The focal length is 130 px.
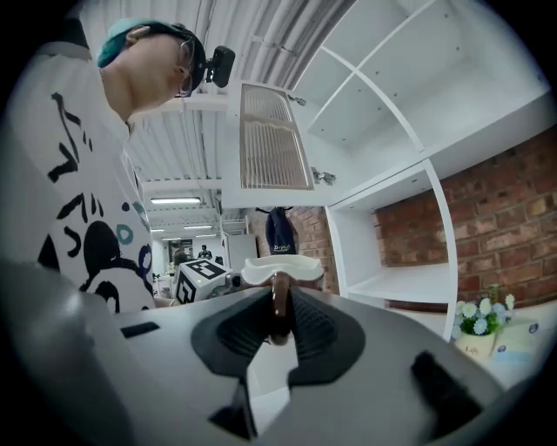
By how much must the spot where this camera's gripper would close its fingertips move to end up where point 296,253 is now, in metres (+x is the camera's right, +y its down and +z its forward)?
(0.091, 0.104, 0.542)

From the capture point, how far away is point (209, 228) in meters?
3.923

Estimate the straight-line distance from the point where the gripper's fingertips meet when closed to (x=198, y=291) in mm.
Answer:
106

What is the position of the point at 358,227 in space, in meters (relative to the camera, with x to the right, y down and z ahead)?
(0.267, 0.020, 0.407)

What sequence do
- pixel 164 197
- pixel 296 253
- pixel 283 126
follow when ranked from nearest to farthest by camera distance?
pixel 283 126
pixel 296 253
pixel 164 197

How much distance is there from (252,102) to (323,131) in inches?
12.11

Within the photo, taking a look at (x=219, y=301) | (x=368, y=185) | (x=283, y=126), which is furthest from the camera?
(x=283, y=126)

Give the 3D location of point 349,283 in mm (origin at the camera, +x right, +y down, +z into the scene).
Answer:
(205, 181, 339)

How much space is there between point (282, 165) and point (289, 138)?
13.4cm

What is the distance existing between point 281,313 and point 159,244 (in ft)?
17.225

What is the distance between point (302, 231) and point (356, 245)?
0.336 meters

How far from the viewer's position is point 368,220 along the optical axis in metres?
0.445

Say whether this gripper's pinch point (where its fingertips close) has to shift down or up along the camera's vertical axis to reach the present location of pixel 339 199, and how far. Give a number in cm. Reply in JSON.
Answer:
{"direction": "up", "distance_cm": 11.9}

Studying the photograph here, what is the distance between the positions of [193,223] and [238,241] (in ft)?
8.330

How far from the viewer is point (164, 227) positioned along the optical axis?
133.51 inches

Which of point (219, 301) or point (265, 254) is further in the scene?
point (265, 254)

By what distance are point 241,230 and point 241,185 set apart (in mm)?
3195

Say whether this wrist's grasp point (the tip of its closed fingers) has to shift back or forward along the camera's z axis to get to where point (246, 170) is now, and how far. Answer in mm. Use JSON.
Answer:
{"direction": "forward", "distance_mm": 214}

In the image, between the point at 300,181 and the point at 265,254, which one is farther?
the point at 265,254

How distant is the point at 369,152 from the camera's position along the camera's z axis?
17.96 inches

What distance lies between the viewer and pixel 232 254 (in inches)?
86.69

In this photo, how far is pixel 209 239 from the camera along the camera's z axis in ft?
13.064

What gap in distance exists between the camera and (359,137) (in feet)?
1.577

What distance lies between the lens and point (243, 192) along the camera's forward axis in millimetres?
301

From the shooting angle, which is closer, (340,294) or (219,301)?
(219,301)

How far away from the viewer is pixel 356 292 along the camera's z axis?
1.006 ft

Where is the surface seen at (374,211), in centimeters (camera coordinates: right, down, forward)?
(43.3, -4.9, 52.1)
